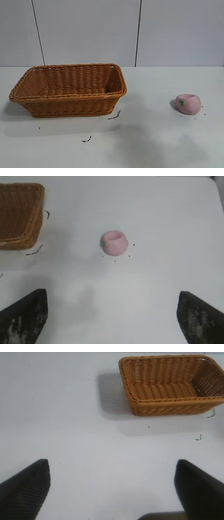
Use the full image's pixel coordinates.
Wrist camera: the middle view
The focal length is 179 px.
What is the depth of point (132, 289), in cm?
39.1
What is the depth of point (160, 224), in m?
0.467
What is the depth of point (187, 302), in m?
0.108
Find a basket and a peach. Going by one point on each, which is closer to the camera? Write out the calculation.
Basket: pixel (21, 218), depth: about 49.3 cm
Peach: pixel (114, 242), depth: about 40.1 cm
Compare the depths: 40.1 < 49.3
Closer: peach
